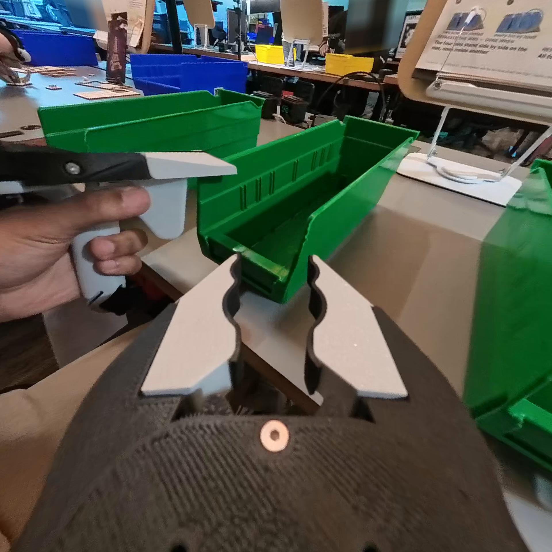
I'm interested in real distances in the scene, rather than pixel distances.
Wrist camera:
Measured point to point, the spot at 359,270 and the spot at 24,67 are 155 cm apart.
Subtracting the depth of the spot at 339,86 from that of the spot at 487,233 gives -131 cm.
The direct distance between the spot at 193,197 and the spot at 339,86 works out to 185 cm.
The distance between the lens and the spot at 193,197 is 35 cm.
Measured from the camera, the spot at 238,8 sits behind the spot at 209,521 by 161 cm.
